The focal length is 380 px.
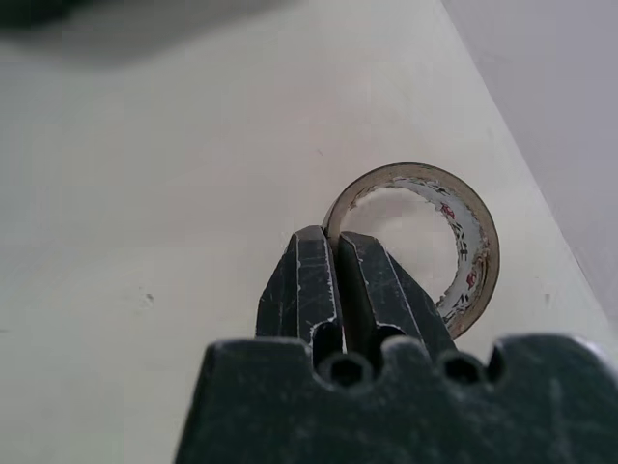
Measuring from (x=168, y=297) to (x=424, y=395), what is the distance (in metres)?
0.093

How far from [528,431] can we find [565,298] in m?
0.142

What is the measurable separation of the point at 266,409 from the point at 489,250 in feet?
0.333

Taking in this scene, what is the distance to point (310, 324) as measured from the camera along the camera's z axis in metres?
0.064

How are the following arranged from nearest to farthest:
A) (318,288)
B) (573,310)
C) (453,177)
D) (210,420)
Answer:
(210,420) < (318,288) < (453,177) < (573,310)

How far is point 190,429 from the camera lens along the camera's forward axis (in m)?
0.048

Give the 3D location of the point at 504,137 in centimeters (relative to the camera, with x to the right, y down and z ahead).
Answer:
(8.7, -4.0, 16.6)

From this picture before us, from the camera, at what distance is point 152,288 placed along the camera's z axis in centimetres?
12.2

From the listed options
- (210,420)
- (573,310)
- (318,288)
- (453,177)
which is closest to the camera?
(210,420)

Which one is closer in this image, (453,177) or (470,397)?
(470,397)

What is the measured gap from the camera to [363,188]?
118mm

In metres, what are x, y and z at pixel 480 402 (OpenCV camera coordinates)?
(0.024, 0.024, 0.051)

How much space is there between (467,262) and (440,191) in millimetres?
26

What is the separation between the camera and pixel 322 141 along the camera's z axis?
14.2 cm

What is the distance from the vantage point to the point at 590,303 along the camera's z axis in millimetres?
169

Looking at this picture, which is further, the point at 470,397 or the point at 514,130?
the point at 514,130

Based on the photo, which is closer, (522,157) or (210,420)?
(210,420)

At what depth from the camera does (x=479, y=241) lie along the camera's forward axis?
0.126 meters

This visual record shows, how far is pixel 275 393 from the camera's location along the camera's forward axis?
52 millimetres

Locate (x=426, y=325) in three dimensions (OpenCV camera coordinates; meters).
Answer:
(0.021, 0.017, 0.066)

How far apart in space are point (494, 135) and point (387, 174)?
0.251 ft

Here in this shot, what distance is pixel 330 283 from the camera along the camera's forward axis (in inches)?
2.85

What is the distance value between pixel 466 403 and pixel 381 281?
27 millimetres
